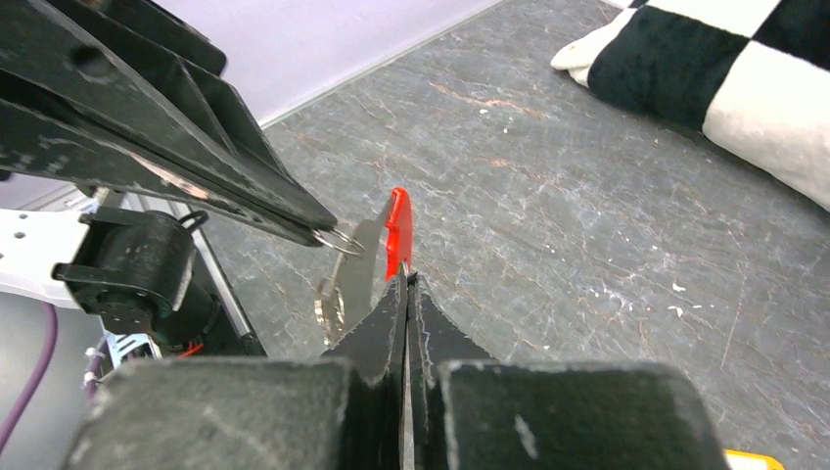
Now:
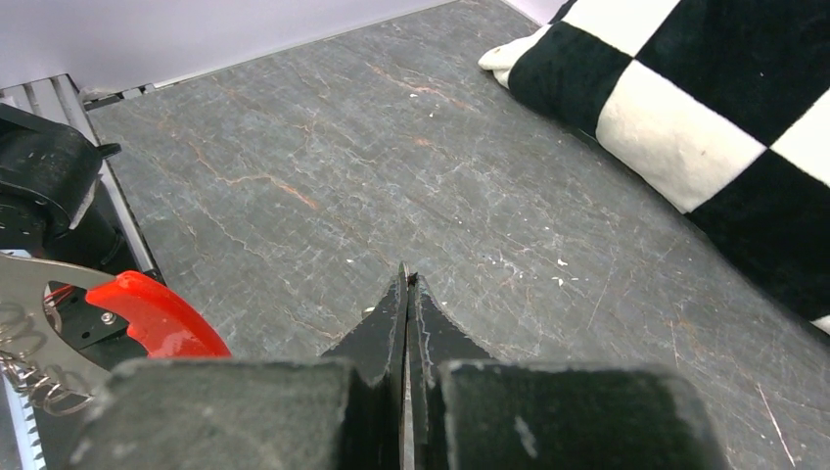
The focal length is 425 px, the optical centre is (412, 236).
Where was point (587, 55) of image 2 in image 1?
[686, 42]
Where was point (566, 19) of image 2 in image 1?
[652, 2]
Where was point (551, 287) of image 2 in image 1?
[669, 319]
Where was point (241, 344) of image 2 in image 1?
hidden
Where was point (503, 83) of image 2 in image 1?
[582, 82]
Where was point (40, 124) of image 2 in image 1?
[132, 218]
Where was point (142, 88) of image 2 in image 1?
hidden
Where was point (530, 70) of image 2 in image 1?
[614, 66]
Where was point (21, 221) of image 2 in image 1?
[131, 314]
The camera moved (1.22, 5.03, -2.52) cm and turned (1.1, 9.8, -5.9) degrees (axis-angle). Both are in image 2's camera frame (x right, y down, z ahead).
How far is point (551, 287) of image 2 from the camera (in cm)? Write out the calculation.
Match in image 1: (669, 319)
Lens distortion: small
Without the rotation = (669, 319) rotated by (-1.1, -9.8, 5.9) degrees = (570, 341)
Disparity in y = 341 - 287 = 54 px
Pixels from centre = 341 - 236 = 105 px
Depth = (focal length × move down - pixels from centre × move ahead) / disparity = (425 × 5.03 - 105 × (-2.52)) / 54 = (2137.75 - (-264.6)) / 54 = 2402.35 / 54 = 44.5 cm
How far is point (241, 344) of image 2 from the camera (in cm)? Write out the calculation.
Match in image 1: hidden, so can't triangulate
Depth ≈ 37.6 cm
